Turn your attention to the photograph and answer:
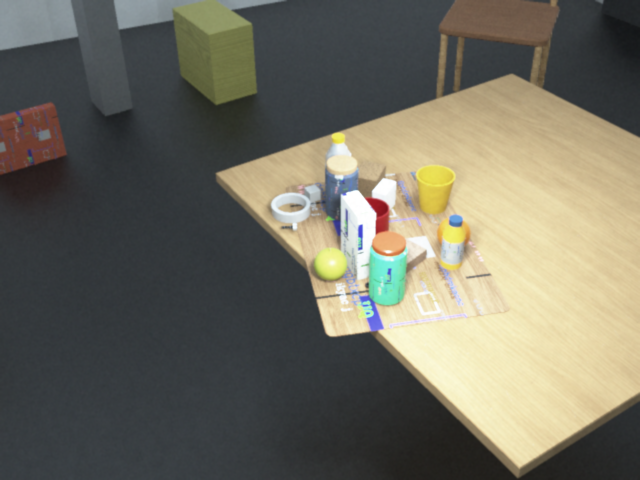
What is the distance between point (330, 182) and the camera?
183.0cm

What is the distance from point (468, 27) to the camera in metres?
3.204

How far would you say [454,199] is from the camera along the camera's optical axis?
1956mm

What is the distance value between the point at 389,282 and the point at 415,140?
704 millimetres

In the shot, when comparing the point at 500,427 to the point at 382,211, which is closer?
the point at 500,427

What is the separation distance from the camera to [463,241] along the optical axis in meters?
1.698

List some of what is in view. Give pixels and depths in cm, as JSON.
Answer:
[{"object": "bottle", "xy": [453, 243], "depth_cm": 169.1}, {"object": "box", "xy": [357, 233], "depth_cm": 163.8}]

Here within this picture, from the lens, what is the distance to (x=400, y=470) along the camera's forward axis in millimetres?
2043

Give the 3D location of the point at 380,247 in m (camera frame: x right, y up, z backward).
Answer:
(0.120, -0.015, -1.568)

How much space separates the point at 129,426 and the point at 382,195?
96.2cm

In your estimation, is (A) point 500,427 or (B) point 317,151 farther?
(B) point 317,151

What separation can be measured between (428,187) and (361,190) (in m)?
0.168

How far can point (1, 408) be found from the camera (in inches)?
87.81

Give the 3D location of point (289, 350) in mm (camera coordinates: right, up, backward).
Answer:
(-92, -335, -2397)

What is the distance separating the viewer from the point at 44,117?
320.1 centimetres

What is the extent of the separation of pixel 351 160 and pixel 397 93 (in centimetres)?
200.8

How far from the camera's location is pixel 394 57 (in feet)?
13.396

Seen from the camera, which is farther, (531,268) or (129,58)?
(129,58)
